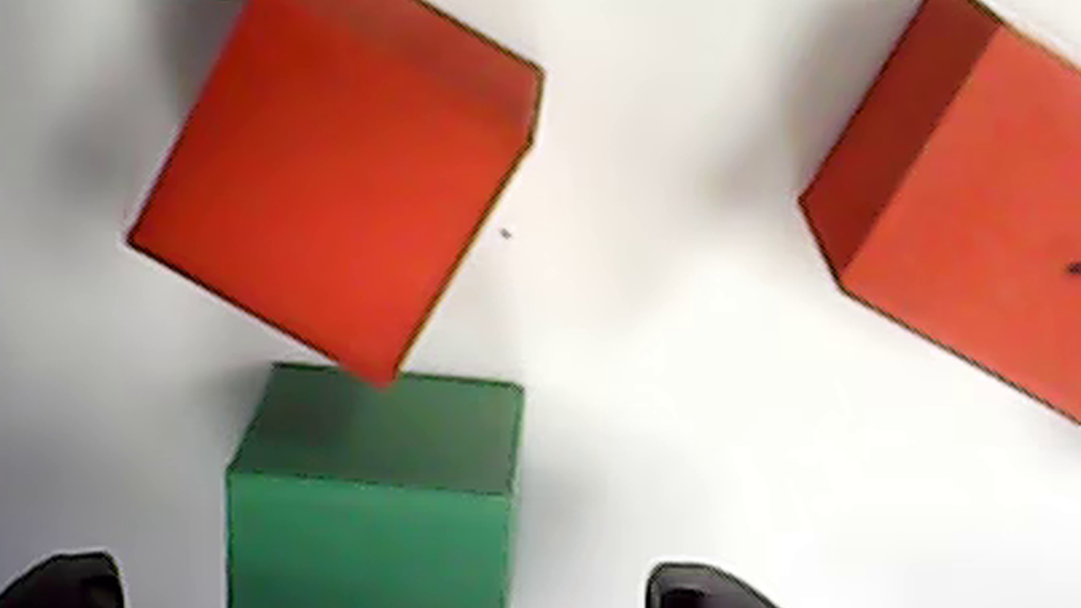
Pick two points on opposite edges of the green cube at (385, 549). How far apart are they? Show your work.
True span ~ 2.0 cm
Opposite edges: (227, 536), (511, 560)
Span in the image = sqrt((511 - 227)**2 + (560 - 536)**2) = 285 px
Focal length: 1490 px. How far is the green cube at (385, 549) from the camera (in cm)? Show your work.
Depth = focal length * true span / span in the image = 1490 * 2.0 / 285 = 10.5 cm
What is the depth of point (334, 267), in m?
0.096
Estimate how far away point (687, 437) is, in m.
0.121
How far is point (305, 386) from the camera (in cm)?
11.8
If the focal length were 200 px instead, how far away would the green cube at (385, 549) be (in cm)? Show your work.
Depth = focal length * true span / span in the image = 200 * 2.0 / 285 = 1.4 cm
